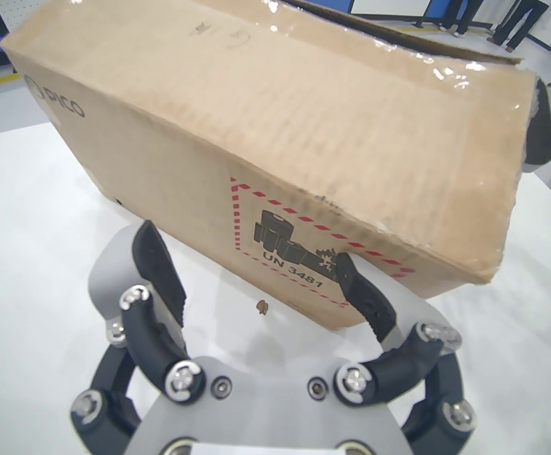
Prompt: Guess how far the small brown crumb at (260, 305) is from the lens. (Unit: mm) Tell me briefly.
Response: The z-distance from the camera to the small brown crumb at (260, 305) is 220 mm.

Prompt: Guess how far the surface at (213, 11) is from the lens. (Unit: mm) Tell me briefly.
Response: The z-distance from the camera to the surface at (213, 11) is 128 mm.

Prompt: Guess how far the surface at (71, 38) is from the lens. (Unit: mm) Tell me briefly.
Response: The z-distance from the camera to the surface at (71, 38) is 116 mm.

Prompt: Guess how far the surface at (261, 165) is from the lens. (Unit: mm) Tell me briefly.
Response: The z-distance from the camera to the surface at (261, 165) is 98 mm.

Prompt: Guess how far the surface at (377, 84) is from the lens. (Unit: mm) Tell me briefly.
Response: The z-distance from the camera to the surface at (377, 84) is 113 mm.

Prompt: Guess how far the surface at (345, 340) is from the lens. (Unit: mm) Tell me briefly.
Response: The z-distance from the camera to the surface at (345, 340) is 215 mm.

